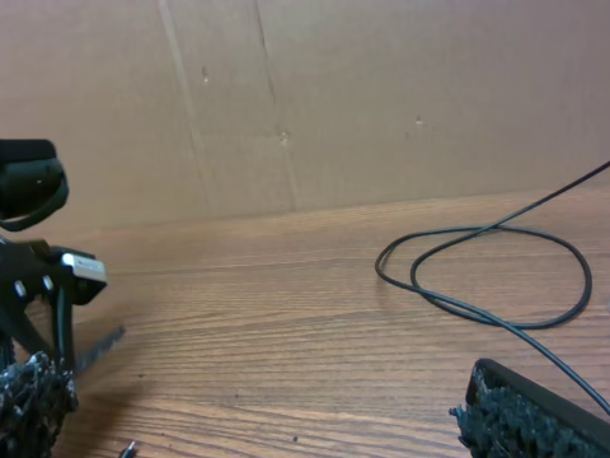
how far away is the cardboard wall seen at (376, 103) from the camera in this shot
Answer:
Around 22.2 inches.
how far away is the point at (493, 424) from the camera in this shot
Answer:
Around 3.5 inches.
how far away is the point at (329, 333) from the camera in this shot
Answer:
Around 15.0 inches.
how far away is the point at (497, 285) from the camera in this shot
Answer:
Around 15.9 inches.
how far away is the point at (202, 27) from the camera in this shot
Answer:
Around 22.1 inches.
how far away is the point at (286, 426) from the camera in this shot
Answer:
Around 11.8 inches.
